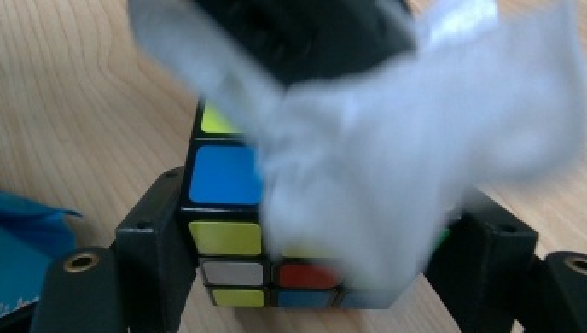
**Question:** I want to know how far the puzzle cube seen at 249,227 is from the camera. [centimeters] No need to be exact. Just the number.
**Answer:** 7

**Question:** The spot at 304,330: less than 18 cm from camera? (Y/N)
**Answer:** Y

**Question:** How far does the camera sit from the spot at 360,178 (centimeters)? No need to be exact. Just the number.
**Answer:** 7

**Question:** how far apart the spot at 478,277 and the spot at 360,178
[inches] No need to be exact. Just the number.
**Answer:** 1

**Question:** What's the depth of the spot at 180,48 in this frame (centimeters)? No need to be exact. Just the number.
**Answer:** 8

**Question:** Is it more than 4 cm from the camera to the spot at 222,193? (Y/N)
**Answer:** Y

